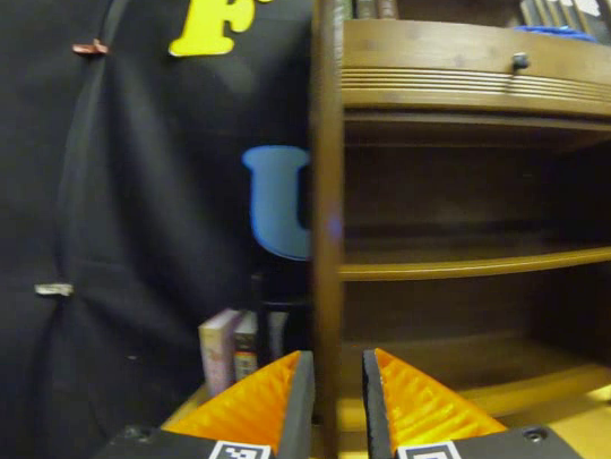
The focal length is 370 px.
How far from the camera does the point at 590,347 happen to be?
56.6cm

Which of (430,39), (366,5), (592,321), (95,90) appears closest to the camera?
(430,39)

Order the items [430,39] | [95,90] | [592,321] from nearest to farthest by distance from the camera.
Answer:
[430,39]
[592,321]
[95,90]

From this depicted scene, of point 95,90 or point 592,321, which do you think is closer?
point 592,321

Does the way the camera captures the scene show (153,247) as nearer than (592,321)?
No

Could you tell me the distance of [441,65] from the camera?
1.374 feet

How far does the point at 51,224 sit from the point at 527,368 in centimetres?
111.7

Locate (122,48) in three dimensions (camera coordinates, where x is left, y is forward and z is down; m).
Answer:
(0.555, 0.839, -0.571)

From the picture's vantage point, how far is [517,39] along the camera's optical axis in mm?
404

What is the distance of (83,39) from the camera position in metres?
0.749

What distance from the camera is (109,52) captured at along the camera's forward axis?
0.829 m

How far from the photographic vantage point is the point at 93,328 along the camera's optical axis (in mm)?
818

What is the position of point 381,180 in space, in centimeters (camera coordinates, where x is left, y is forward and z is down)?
(-16.2, 74.7, -11.5)

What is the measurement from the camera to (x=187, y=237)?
2.865ft

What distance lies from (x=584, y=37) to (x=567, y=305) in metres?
0.660

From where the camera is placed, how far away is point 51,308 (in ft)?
2.358

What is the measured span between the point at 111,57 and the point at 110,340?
34.97 inches

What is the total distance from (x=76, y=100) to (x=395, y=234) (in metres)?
0.907

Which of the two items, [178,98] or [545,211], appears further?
[178,98]

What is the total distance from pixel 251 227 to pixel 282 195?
0.386ft

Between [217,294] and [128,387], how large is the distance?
420 mm

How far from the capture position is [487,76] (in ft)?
1.349

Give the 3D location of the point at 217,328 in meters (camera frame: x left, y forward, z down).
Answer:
(0.144, 0.564, 0.185)
